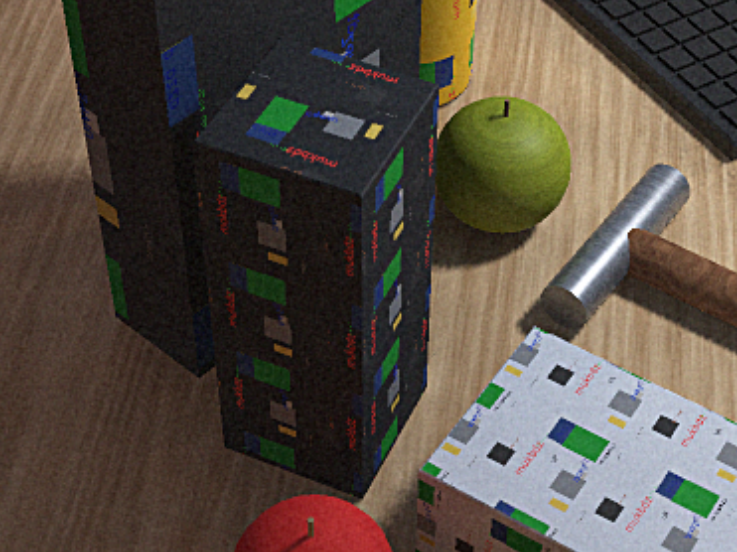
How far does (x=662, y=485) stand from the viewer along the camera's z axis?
630mm

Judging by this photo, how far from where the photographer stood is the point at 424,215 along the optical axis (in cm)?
65.2

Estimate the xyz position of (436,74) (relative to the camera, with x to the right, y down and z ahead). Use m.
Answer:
(0.038, -0.112, 0.869)

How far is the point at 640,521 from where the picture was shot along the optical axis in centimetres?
61.8

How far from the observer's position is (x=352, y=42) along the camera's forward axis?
0.709m

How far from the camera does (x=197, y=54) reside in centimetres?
62.9

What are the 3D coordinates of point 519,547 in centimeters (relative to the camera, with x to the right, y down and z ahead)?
(6.1, 10.9, 62.8)

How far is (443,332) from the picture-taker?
2.540 ft

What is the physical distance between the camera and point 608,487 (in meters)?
0.629

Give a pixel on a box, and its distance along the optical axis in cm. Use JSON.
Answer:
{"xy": [650, 533], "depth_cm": 61.4}

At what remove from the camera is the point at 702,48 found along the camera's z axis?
35.63 inches
